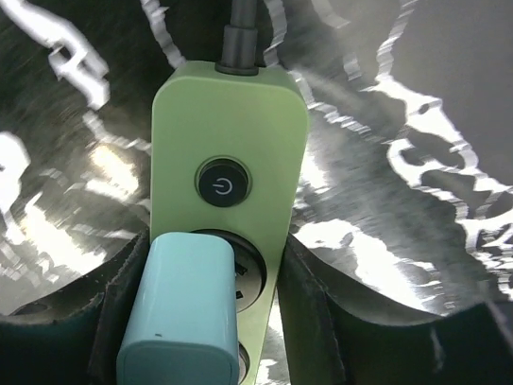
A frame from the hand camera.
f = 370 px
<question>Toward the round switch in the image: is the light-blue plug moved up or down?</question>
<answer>Up.</answer>
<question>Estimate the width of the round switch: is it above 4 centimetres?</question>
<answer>No.</answer>
